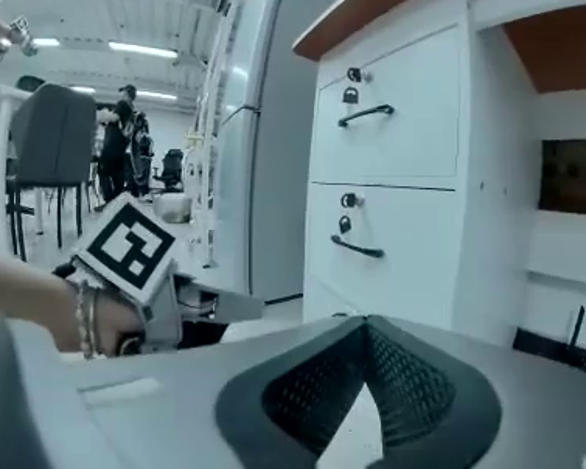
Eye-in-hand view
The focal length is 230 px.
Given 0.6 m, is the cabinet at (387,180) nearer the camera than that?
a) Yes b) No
a)
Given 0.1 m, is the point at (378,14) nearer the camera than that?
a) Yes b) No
b)
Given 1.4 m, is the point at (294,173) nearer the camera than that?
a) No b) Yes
b)
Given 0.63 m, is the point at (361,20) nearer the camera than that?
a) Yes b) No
a)
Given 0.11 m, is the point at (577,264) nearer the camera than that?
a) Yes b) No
b)
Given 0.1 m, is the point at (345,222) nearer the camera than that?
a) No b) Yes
a)
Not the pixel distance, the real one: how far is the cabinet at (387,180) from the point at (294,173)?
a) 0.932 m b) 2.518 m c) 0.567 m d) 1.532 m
c)
